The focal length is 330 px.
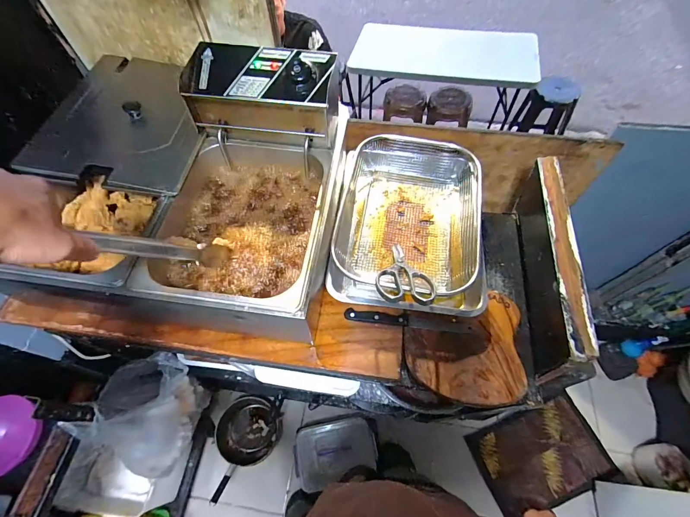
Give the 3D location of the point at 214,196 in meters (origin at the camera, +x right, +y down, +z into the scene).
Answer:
(-0.253, -0.120, 0.637)

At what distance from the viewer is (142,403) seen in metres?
0.83

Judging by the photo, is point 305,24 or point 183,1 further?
point 305,24

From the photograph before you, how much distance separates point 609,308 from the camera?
4.562 feet

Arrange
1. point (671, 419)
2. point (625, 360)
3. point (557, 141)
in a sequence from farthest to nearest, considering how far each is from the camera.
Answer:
1. point (625, 360)
2. point (671, 419)
3. point (557, 141)

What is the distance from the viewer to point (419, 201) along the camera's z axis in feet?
2.47

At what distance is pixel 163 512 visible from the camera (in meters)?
1.09

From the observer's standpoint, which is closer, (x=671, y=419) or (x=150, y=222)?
(x=150, y=222)

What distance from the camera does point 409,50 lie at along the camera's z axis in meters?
2.49

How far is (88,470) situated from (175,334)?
0.94 metres

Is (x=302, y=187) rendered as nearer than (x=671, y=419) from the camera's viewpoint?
Yes

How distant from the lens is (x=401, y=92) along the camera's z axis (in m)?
2.62

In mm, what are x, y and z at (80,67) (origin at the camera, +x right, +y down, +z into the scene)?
(-598, -432, 743)

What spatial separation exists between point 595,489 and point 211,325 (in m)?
1.59

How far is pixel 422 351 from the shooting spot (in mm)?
592

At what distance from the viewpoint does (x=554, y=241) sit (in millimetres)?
556

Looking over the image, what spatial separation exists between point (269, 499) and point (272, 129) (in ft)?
4.31

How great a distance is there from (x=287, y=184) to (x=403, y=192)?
0.28 m

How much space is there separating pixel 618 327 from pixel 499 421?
655mm

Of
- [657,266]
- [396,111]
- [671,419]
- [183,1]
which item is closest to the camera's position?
[183,1]

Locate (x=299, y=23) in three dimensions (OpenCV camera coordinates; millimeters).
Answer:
(-182, -950, 1326)

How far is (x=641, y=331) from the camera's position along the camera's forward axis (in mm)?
1352

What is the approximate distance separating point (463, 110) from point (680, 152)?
159.9 centimetres
